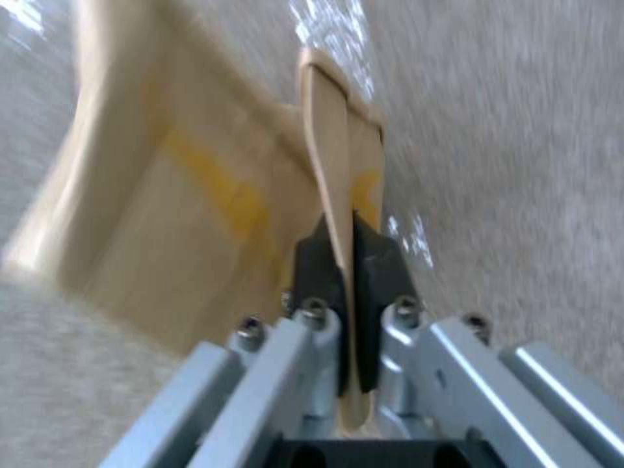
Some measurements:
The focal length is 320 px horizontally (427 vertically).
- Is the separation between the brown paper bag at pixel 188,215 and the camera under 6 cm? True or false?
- False
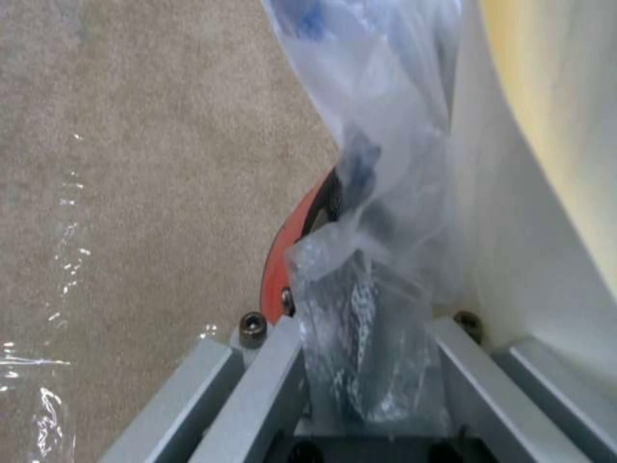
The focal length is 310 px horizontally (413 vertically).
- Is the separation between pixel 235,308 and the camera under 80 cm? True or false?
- True
